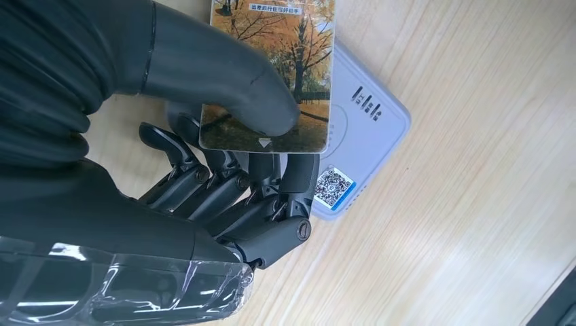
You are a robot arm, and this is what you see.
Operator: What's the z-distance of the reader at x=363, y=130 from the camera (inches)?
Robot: 5.4
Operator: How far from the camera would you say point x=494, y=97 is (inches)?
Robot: 7.3
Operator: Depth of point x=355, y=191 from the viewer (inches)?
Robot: 5.9
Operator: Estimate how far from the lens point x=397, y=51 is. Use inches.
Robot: 6.2
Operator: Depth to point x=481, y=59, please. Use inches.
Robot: 6.8
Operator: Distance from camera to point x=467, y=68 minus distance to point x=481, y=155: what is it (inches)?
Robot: -1.1
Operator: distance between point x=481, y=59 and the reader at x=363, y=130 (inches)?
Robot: 3.9
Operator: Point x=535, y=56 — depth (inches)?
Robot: 7.2
